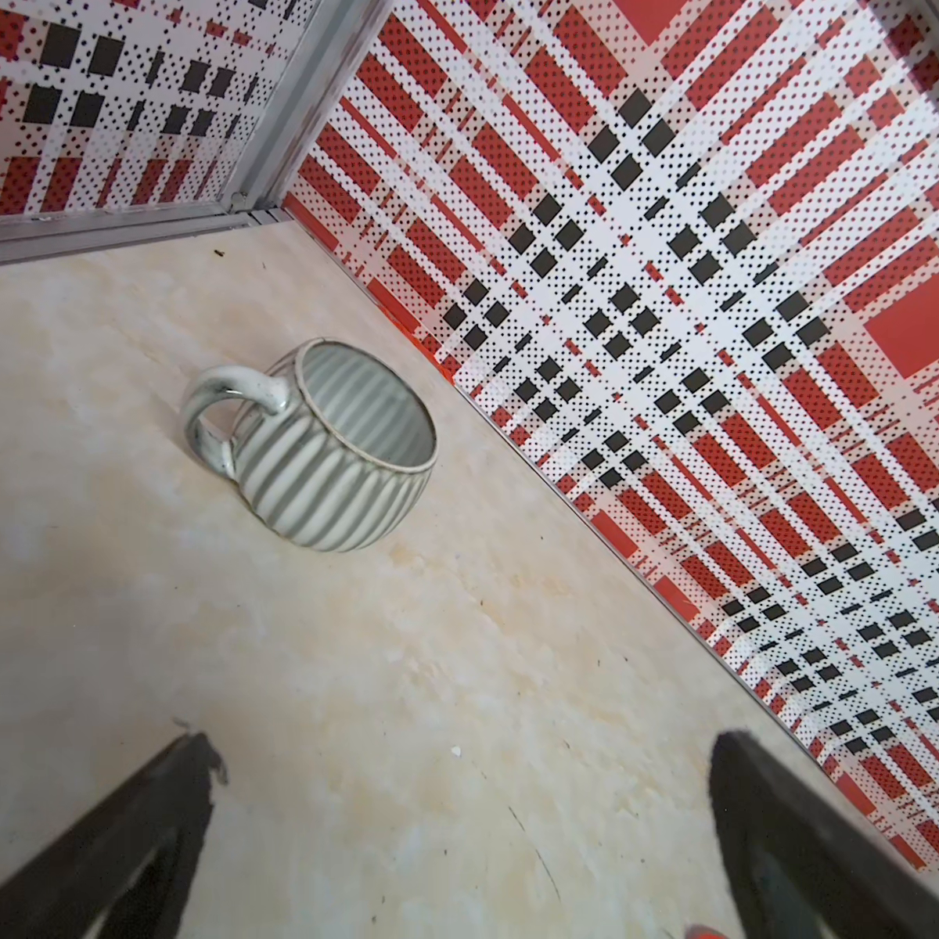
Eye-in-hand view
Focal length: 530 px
> Is the striped grey mug leftward or rightward of the gripper? Return JSON.
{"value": "left"}
> Along the gripper's pointing direction, would the striped grey mug lie beyond a 10 centimetres advance? Return JSON.
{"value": true}
